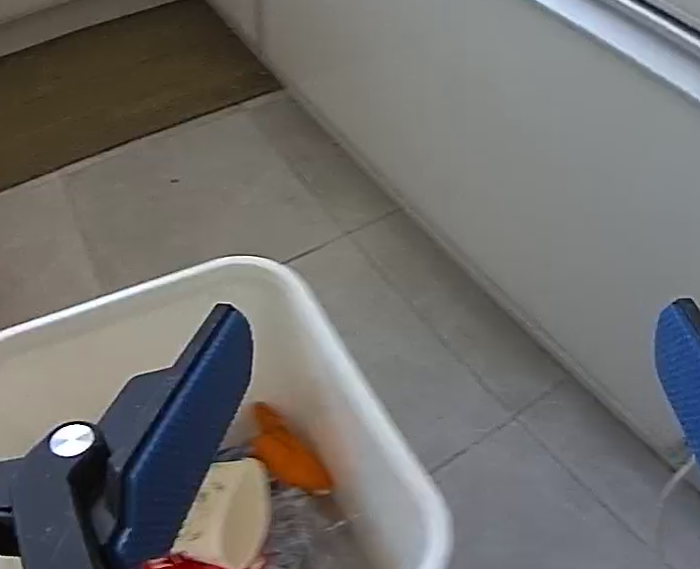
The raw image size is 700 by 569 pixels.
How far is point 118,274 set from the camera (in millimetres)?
702

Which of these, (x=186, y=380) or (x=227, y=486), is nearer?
(x=186, y=380)

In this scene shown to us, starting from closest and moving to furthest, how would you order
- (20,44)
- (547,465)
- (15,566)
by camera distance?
(15,566), (547,465), (20,44)

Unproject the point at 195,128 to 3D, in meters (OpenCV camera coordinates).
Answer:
(-0.229, -0.218, 0.870)

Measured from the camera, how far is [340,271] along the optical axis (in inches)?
28.09

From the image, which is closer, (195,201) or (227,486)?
(227,486)

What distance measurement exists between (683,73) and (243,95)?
0.737 m

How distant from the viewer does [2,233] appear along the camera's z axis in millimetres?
736

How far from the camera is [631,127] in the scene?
0.353 meters

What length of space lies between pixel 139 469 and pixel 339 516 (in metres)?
0.441

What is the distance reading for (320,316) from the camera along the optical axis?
348mm

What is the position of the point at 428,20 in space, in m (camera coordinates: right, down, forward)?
(0.062, -0.218, 0.481)

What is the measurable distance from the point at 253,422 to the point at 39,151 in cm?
60.2

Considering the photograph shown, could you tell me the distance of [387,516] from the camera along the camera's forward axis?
0.359m

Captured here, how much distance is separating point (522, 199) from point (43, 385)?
0.381 meters

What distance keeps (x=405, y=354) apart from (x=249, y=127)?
1.395ft

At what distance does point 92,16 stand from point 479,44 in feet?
2.929

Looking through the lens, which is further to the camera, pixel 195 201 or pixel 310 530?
pixel 195 201

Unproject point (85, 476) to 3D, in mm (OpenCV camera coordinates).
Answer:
(-35, 26, 73)

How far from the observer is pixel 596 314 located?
1.540 ft

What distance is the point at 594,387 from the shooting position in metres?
0.515

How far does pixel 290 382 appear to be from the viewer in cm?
43.1

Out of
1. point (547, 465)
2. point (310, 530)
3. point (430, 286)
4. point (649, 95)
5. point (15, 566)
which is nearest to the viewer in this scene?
point (15, 566)
